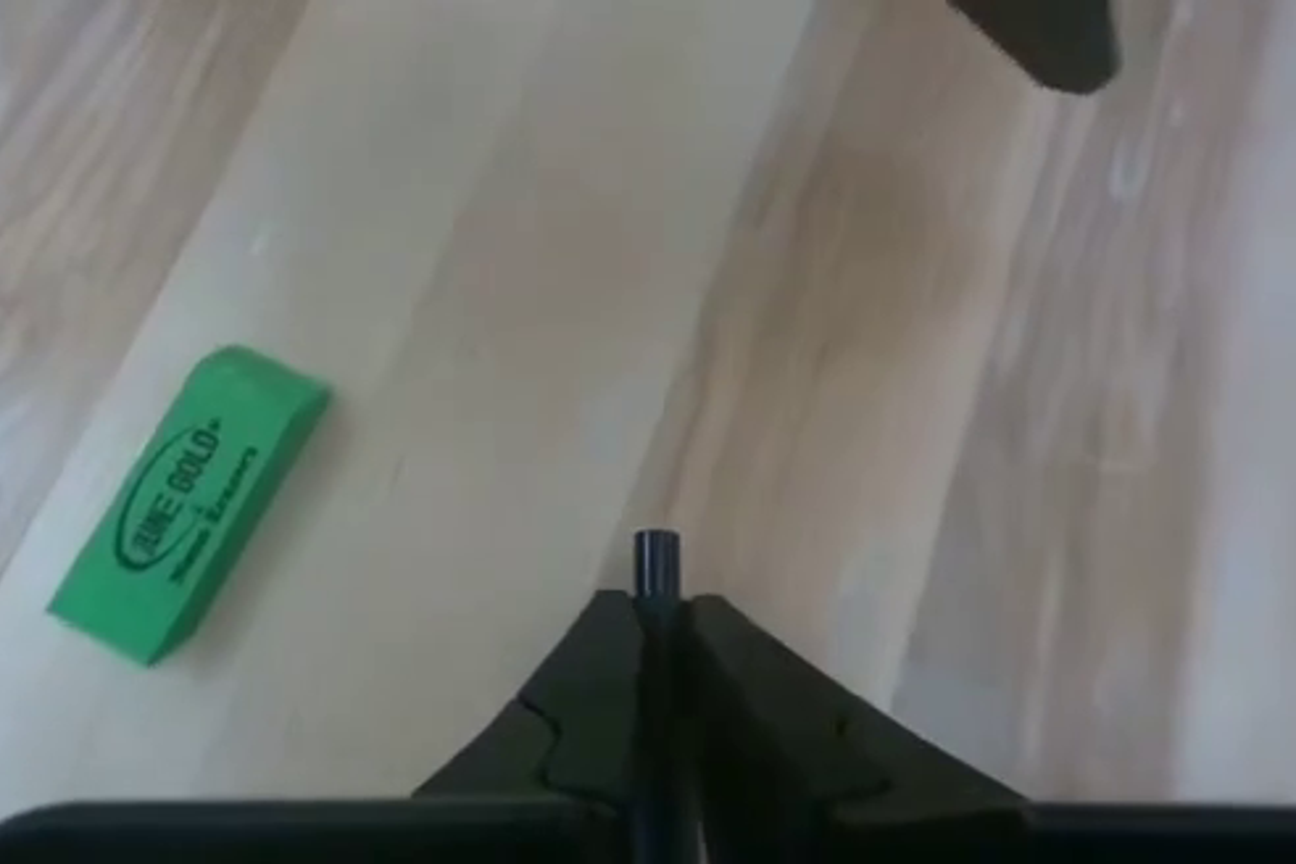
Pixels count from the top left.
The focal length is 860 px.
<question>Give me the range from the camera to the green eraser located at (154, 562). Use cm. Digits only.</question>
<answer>12.4</answer>
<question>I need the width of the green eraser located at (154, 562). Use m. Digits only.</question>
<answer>0.020</answer>
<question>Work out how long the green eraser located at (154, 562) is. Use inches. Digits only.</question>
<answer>1.9</answer>
